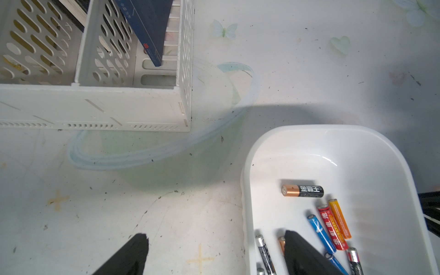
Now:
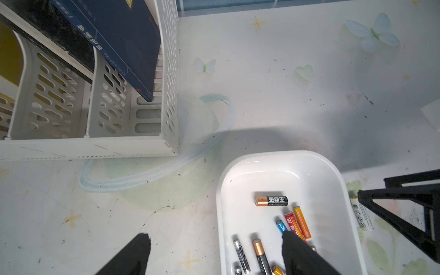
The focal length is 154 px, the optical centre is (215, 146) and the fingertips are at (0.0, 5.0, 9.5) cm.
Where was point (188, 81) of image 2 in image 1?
[204, 45]
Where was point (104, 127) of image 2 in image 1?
[101, 82]
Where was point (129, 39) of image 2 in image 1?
out of view
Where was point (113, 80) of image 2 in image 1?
[115, 28]
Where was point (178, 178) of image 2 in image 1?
[190, 158]
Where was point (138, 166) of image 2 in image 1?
[142, 142]
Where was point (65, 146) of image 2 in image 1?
[47, 99]
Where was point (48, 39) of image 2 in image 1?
out of view
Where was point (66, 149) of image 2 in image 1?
[50, 108]
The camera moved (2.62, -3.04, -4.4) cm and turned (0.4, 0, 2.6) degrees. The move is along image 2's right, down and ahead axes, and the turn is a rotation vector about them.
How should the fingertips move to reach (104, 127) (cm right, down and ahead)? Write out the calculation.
Same point in image 1: (101, 82)
Lens distortion: small
With the camera's turn undone = (101, 82) rotated by (-0.4, 0, -2.6) degrees = (99, 88)
Disparity in y = 88 − 127 = -39 px
Pixels from centre = 88 − 146 = -58 px
Depth = (focal length × move down − pixels from centre × move ahead) / disparity = (154 × (-3.04) − (-58) × (-4.4)) / (-39) = (-468.16 − 255.2) / (-39) = -723.36 / (-39) = 18.5 cm
Right of the camera ≈ -13.3 cm
Down from the camera ≈ -2.1 cm
Offset = (right, down, depth) − fingertips = (-13.3, -2.1, 18.5) − (0.0, 5.0, 9.5) = (-13.3, -7.1, 9.0) cm
Between the fingers? no
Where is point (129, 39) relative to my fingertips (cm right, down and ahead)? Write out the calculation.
Same point in image 1: out of view, so can't triangulate
Depth by eye ≈ 20.4 cm
Right of the camera ≈ -11.4 cm
Down from the camera ≈ -13.3 cm
Offset = (right, down, depth) − fingertips = (-11.4, -13.3, 20.4) − (0.0, 5.0, 9.5) = (-11.4, -18.3, 10.9) cm
Between the fingers? no
